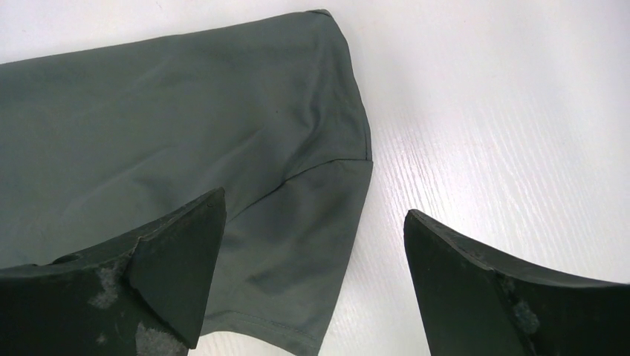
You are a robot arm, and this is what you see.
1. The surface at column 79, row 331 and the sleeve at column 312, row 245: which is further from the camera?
sleeve at column 312, row 245
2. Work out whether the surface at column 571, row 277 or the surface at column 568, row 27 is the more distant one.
surface at column 568, row 27
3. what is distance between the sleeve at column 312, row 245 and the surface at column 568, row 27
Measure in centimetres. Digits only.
25.5
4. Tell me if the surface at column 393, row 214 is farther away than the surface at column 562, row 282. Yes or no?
Yes.
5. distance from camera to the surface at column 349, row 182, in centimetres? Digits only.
24.8
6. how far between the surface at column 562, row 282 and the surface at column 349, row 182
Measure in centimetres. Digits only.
18.7
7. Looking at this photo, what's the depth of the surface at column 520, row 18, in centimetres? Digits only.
24.2
